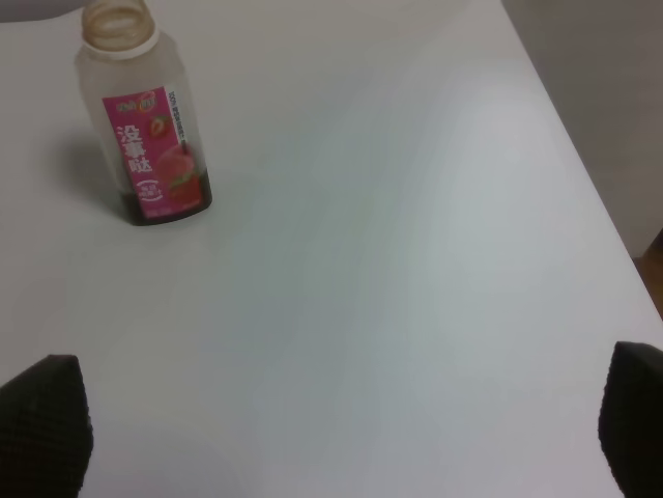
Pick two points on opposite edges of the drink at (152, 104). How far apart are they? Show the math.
Physical span ~ 6.0 cm
Edges: (93, 124), (191, 92)
Span in pixels = sqrt((191 - 93)**2 + (124 - 92)**2) = 103 px
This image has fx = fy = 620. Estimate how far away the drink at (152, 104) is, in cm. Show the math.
Depth = focal length * physical span / span in pixels = 620 * 6.0 / 103 = 36.1 cm
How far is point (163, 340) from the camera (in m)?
0.38
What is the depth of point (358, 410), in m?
0.35
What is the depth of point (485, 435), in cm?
34.3
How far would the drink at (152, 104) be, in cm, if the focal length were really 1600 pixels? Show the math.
Depth = focal length * physical span / span in pixels = 1600 * 6.0 / 103 = 93.2 cm
